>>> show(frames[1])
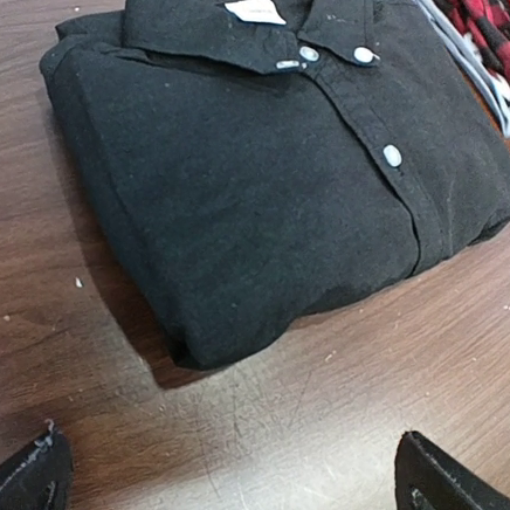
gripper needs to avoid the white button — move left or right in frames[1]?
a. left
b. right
a.

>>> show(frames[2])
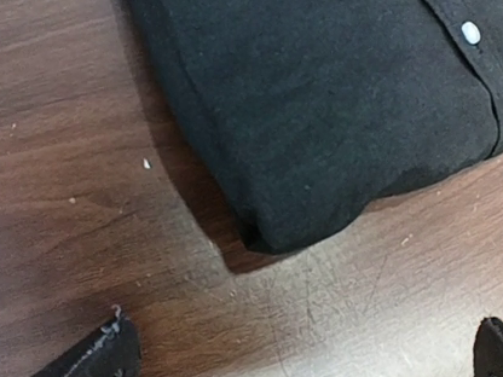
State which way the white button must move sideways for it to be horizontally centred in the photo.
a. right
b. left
b.

